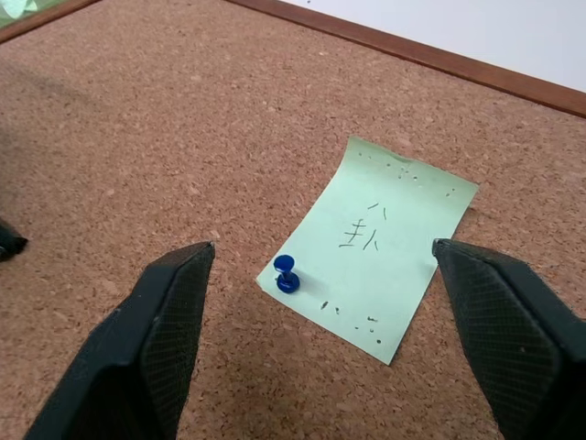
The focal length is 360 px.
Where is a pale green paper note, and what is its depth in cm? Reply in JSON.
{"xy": [373, 279], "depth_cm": 12.3}
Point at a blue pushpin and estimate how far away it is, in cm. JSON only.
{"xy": [287, 281], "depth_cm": 12.0}
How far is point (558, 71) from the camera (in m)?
0.203
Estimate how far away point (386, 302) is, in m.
0.117
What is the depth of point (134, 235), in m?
0.139
